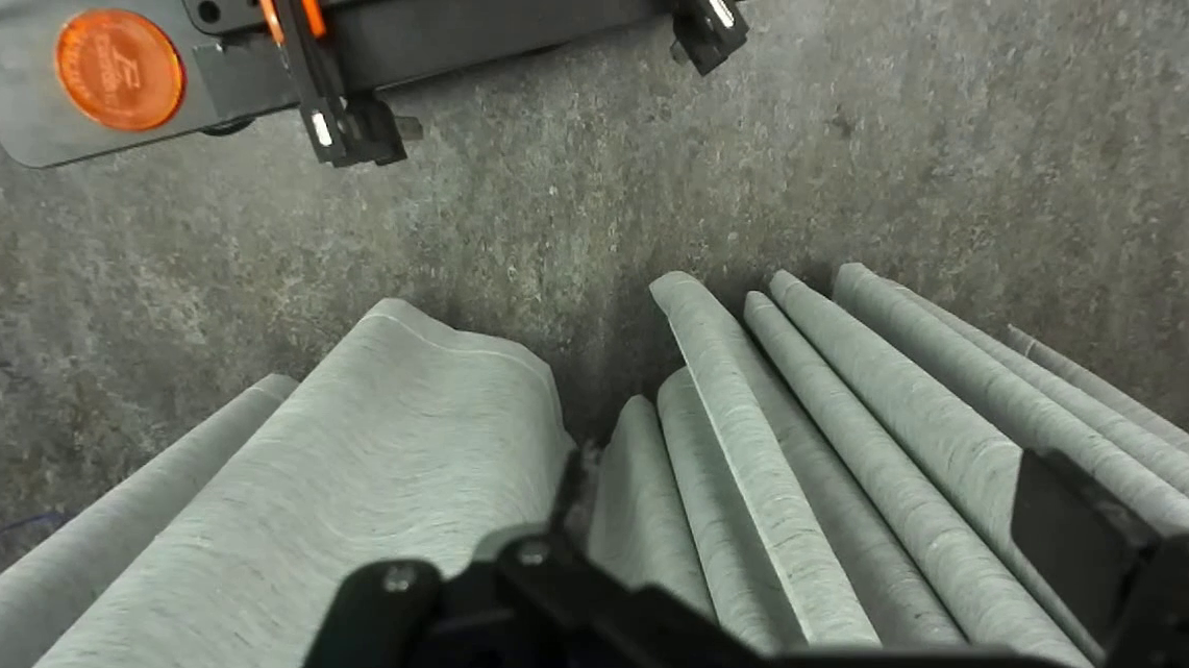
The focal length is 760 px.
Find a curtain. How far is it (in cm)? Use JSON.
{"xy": [761, 447], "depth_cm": 72.2}
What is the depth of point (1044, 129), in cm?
147.6
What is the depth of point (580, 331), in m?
1.509
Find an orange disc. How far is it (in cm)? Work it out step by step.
Location: (120, 70)
Edge pixels: (56, 70), (184, 70)
Size in the image = 184 - 56 = 128 px
True size ≈ 7.3 cm
Depth = focal length · true size / size in the image = 760 · 7.3 / 128 = 43.3 cm
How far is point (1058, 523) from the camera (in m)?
0.142
